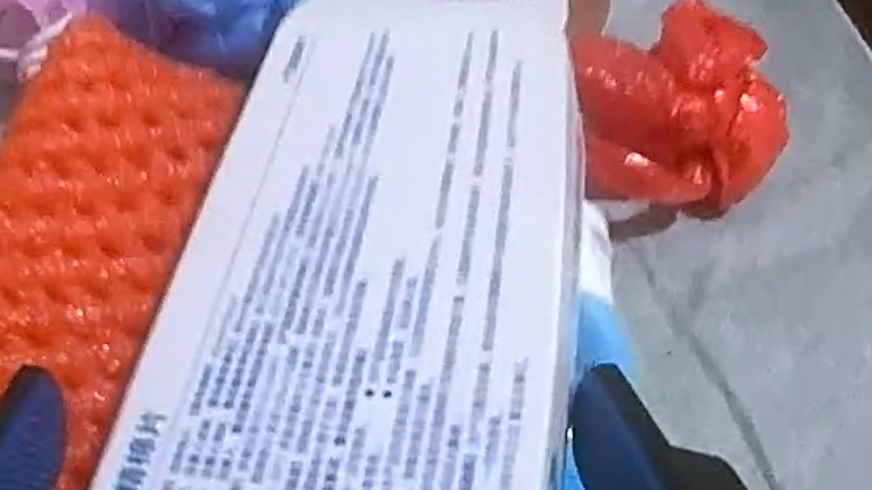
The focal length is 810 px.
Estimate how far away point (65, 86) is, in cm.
15.0
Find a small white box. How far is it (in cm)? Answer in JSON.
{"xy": [331, 461], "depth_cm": 9.3}
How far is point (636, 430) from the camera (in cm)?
9.1
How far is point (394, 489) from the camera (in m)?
0.09
